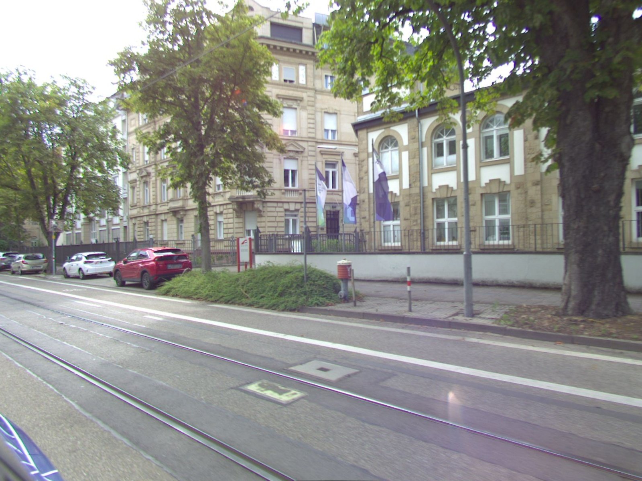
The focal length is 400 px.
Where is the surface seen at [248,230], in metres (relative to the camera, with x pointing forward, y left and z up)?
(30.11, 5.37, 0.76)

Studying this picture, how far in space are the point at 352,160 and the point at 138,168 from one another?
22.6 metres

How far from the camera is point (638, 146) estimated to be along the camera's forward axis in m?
6.30

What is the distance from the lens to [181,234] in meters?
36.4

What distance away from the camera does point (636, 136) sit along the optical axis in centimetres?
617

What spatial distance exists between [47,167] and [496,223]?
2464 cm

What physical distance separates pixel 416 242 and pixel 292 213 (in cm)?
1288

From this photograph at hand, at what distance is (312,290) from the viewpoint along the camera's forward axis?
10.5 metres

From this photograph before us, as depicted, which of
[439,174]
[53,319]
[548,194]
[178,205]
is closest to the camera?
[53,319]

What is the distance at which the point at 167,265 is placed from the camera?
53.0 ft

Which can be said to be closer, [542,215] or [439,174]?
[542,215]

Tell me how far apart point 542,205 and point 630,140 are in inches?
423

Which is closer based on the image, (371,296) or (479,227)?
(371,296)

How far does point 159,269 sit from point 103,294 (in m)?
2.31

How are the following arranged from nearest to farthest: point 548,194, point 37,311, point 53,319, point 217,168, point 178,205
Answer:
point 53,319, point 37,311, point 217,168, point 548,194, point 178,205

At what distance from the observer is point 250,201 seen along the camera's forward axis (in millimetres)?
28738

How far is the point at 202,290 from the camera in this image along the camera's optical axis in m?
13.3

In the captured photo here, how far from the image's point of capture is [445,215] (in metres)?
19.2

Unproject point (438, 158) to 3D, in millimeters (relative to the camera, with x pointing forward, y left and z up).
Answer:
(19444, -5774, 3895)

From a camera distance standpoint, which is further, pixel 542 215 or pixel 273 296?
pixel 542 215

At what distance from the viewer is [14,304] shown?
12557 mm

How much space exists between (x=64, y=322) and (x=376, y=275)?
9.34 metres

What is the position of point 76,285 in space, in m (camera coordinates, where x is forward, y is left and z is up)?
(20.96, 12.46, -2.25)
